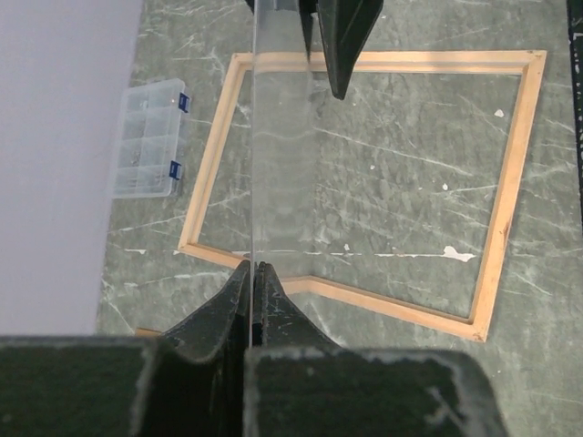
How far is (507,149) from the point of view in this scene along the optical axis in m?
0.462

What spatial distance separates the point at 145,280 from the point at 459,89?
1.806 ft

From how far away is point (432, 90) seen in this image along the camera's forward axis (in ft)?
1.702

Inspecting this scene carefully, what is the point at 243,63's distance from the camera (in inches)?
25.01

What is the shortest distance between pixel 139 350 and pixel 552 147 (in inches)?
20.71

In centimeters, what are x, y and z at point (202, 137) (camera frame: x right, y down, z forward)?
(-15.1, -13.6, 65.9)

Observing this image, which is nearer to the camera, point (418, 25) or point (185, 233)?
point (418, 25)

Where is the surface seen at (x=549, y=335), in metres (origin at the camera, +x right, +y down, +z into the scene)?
(0.269, 0.122, 0.418)

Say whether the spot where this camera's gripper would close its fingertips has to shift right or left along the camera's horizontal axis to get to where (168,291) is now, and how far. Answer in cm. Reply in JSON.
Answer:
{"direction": "left", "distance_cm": 18.7}

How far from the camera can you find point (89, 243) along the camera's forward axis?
67.7 centimetres

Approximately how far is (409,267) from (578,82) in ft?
0.919

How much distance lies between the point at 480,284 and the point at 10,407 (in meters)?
0.479

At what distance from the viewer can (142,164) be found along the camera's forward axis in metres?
0.646

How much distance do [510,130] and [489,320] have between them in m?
0.220

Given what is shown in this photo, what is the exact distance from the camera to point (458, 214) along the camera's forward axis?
477 mm

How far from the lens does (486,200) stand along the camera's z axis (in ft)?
1.533

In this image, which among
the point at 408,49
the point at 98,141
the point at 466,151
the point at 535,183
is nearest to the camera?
the point at 535,183

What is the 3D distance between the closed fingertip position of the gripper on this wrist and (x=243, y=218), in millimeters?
453

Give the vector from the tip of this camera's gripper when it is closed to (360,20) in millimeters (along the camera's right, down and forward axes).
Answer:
(63, -165, 144)

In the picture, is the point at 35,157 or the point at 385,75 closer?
the point at 385,75

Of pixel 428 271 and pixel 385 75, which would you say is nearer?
pixel 428 271

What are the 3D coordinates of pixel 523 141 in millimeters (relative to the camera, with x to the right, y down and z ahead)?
(256, -85, 444)

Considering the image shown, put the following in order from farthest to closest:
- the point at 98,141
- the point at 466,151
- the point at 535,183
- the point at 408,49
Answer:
the point at 98,141
the point at 408,49
the point at 466,151
the point at 535,183

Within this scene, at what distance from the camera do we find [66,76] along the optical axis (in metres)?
0.644

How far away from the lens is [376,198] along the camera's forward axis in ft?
1.707

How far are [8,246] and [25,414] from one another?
2.155 feet

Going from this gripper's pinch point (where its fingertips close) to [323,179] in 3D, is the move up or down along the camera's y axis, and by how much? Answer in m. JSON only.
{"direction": "up", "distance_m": 0.073}
